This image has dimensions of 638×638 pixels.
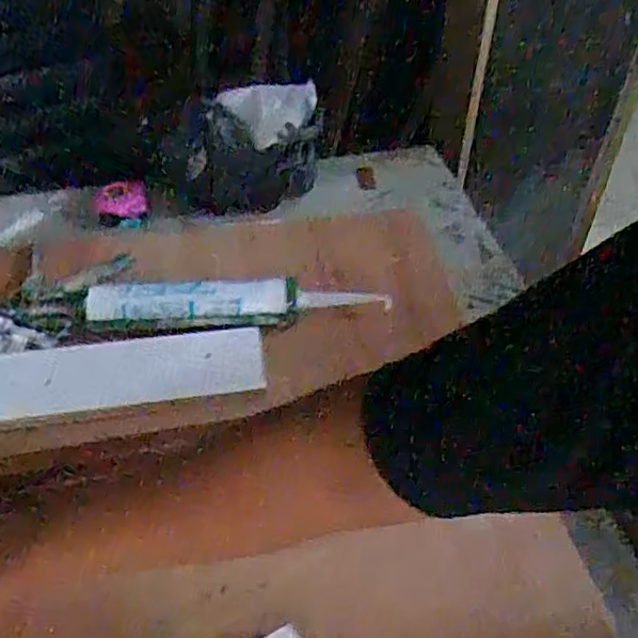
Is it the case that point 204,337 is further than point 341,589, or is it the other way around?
point 204,337

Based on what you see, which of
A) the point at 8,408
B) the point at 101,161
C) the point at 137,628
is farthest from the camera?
the point at 101,161

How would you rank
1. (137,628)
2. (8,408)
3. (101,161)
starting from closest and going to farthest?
(137,628) < (8,408) < (101,161)

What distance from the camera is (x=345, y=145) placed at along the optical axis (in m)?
0.942

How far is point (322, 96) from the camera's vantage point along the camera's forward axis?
0.868 meters

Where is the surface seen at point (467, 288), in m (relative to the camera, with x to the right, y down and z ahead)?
(0.169, -0.035, 0.759)

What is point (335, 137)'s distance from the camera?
0.893 metres

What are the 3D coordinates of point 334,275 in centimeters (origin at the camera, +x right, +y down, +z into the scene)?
(2.3, -6.4, 99.0)

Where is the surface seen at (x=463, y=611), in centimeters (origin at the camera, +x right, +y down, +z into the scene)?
(11.5, 23.4, 53.3)

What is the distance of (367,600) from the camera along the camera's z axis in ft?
1.765

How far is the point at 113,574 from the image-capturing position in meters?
0.517

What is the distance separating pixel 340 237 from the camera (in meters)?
0.914

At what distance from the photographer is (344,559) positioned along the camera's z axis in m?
0.544

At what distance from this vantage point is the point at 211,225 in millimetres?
863

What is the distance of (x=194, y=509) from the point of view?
539 mm

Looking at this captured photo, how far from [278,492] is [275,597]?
0.083 meters

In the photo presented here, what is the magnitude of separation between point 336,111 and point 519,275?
1.111ft

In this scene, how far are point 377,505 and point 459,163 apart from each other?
62.0 centimetres

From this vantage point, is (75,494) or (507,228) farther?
(507,228)

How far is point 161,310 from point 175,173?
237 millimetres

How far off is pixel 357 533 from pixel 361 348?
9.22 inches

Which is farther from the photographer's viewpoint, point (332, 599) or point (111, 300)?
point (111, 300)

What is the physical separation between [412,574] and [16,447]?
1.224 feet
